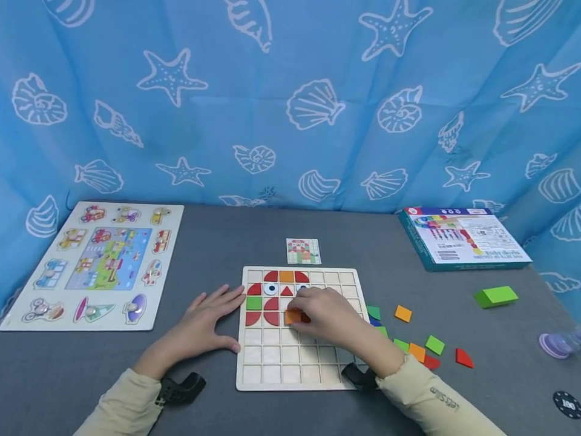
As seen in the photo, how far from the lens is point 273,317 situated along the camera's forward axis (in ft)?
1.602

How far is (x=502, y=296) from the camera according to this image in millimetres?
538

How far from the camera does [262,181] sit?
24.74 inches

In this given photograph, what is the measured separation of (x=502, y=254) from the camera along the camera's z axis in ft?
2.012

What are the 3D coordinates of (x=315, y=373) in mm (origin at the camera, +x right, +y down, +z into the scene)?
(37, 261, 436)

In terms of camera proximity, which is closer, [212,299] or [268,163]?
[212,299]

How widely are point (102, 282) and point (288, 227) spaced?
0.375m

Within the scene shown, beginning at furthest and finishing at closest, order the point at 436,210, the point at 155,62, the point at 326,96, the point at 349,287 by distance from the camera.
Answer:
the point at 436,210 > the point at 349,287 > the point at 326,96 > the point at 155,62

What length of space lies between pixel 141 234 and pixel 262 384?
389mm

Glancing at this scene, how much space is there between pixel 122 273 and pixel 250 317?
25.3 cm

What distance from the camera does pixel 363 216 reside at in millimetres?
700

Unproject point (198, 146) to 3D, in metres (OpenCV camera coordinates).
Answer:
(-0.178, -0.152, 0.545)

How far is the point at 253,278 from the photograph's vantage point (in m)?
0.534

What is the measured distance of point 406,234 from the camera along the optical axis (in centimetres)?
66.3

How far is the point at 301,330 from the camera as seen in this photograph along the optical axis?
17.19 inches

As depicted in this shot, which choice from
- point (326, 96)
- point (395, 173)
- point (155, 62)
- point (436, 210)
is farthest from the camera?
point (436, 210)

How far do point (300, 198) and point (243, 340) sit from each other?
352mm

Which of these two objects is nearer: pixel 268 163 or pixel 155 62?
pixel 155 62

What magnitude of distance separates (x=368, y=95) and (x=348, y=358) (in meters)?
0.470

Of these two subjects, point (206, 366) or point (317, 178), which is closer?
point (206, 366)

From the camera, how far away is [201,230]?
0.611 meters

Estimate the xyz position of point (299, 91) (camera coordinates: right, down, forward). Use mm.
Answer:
(13, -226, 461)

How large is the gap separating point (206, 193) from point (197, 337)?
35.6 centimetres
